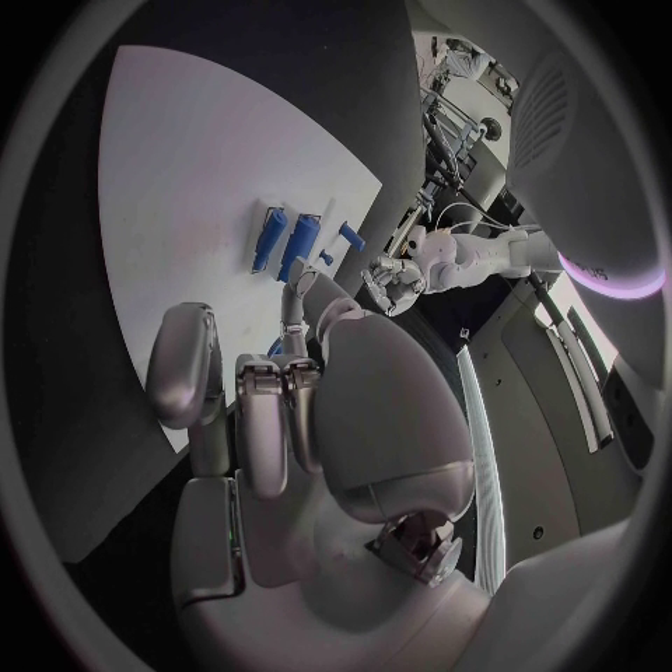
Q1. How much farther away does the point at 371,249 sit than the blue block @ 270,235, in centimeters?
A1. 44.6 cm behind.

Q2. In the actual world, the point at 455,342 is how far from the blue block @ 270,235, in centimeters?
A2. Roughly 291.7 cm.

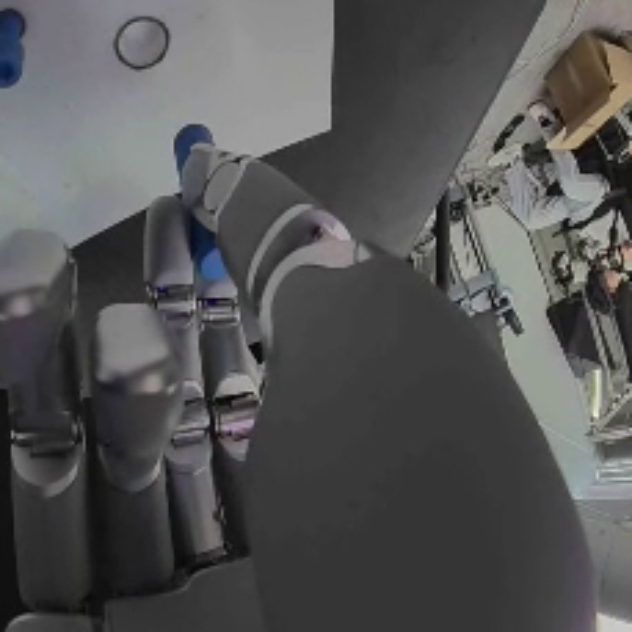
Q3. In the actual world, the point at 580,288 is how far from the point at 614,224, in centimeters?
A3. Roughly 48.1 cm.

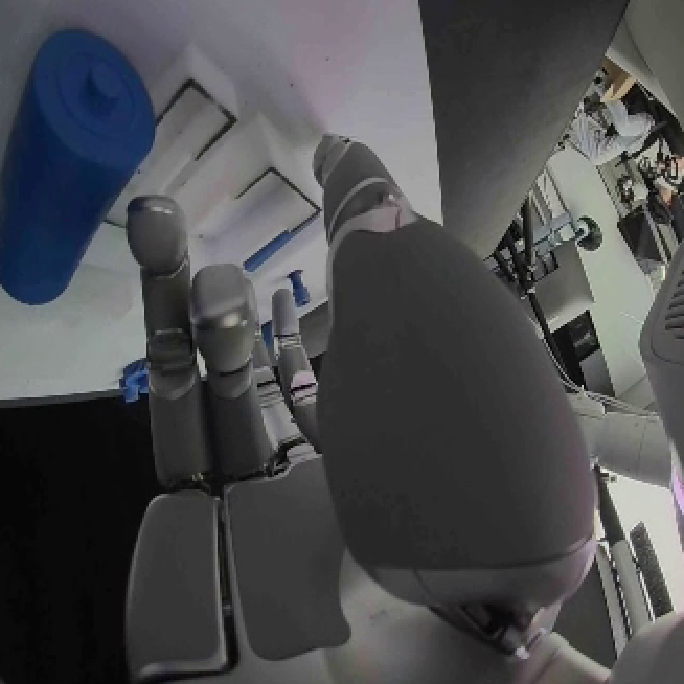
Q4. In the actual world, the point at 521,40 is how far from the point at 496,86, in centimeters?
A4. Roughly 2.8 cm.

